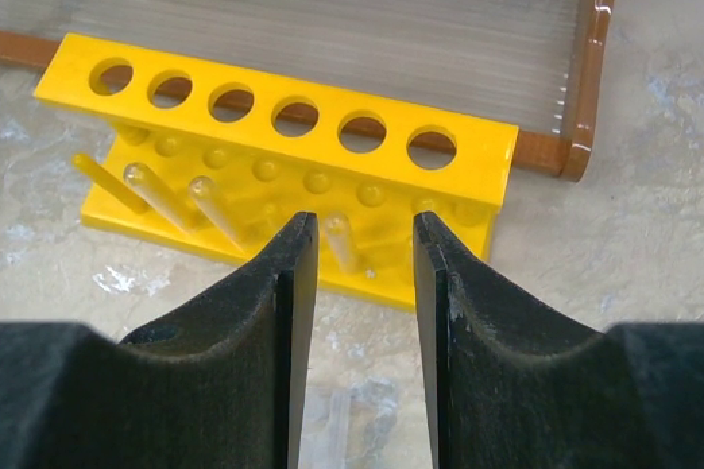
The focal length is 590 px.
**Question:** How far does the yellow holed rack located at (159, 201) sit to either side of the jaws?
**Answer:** The lateral offset of the yellow holed rack from the gripper fingertips is 10.1cm left.

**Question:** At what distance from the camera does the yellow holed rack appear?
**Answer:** The yellow holed rack is at a depth of 28.3cm.

